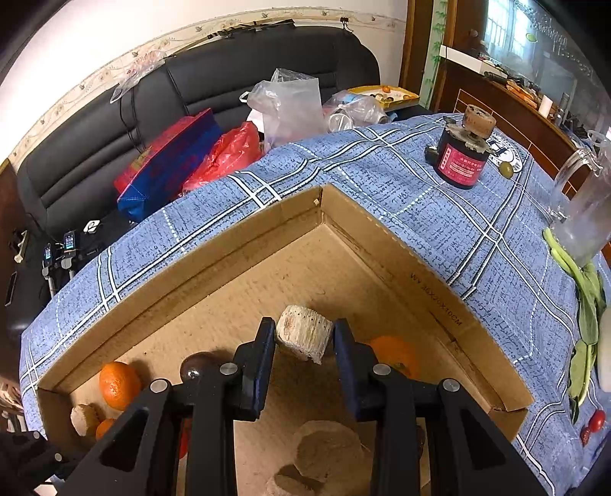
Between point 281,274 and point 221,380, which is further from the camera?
point 281,274

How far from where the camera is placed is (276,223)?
5.95 inches

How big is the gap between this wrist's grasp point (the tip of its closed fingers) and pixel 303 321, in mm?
21

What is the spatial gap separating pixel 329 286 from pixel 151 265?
137 mm

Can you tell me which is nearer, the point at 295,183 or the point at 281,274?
the point at 281,274

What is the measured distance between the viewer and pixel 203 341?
0.134 m

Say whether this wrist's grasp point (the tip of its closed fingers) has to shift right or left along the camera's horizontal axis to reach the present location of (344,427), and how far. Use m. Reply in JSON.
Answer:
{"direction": "right", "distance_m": 0.018}

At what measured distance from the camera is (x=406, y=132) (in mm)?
237

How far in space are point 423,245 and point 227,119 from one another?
85.4 cm

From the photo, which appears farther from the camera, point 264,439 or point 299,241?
point 299,241

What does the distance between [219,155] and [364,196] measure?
44.4 cm

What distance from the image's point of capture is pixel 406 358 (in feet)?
0.337

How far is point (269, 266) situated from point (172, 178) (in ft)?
1.626

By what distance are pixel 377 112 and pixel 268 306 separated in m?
0.799

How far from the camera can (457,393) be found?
0.058 meters

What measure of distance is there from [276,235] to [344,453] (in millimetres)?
134

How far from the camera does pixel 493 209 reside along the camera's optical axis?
0.609ft

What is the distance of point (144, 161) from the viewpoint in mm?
443

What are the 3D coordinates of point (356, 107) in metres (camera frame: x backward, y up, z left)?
(-0.649, 0.525, -0.184)

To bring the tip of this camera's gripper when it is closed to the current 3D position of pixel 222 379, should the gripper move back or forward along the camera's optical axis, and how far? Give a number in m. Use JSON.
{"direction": "back", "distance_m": 0.060}

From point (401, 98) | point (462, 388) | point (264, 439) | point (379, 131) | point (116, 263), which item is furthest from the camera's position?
point (401, 98)

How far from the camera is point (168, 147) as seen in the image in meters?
0.440

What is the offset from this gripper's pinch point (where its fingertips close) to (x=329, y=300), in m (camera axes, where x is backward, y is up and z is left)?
(-0.016, 0.013, -0.016)

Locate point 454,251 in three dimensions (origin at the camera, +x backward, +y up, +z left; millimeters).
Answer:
(-161, 9, -124)

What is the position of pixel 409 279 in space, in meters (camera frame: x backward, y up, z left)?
(-0.126, -0.010, -0.063)

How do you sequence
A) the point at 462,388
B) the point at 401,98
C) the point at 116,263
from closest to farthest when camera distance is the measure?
the point at 462,388 → the point at 116,263 → the point at 401,98

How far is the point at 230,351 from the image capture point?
0.130m
